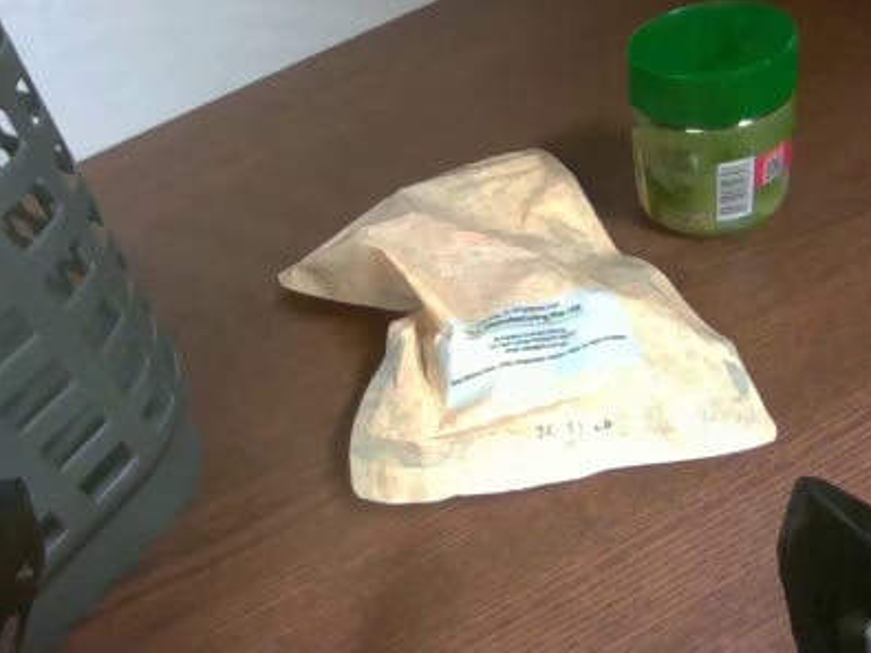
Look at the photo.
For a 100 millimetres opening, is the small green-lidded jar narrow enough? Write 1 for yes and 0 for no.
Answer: 1
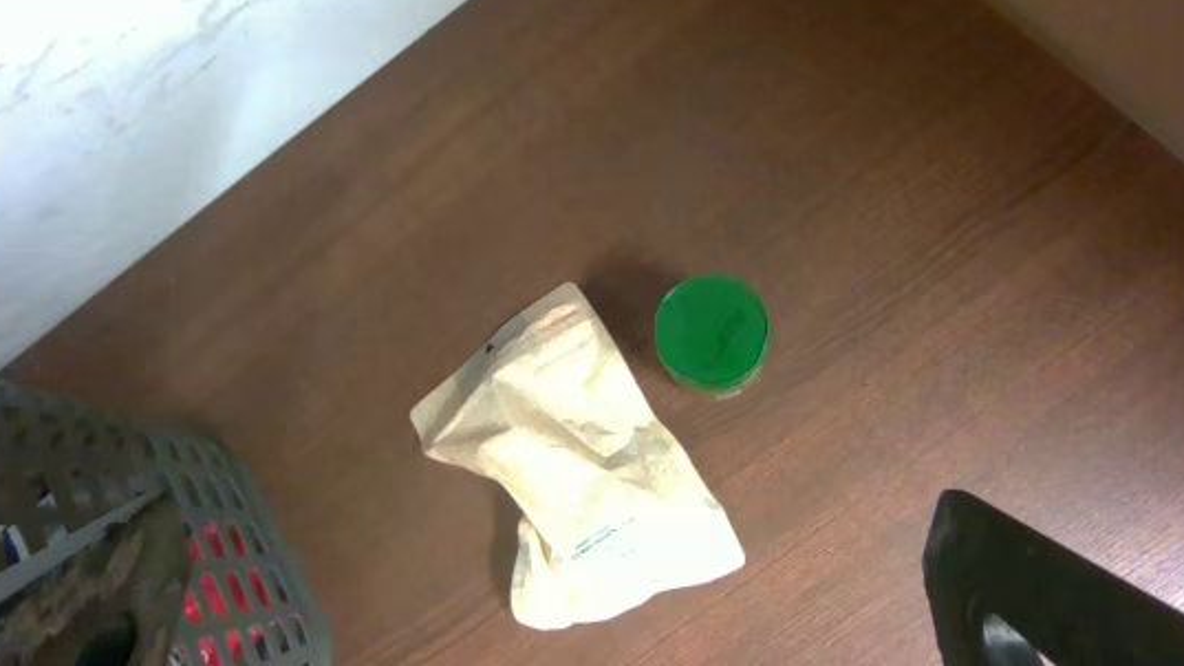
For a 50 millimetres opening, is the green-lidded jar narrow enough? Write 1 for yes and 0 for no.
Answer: 0
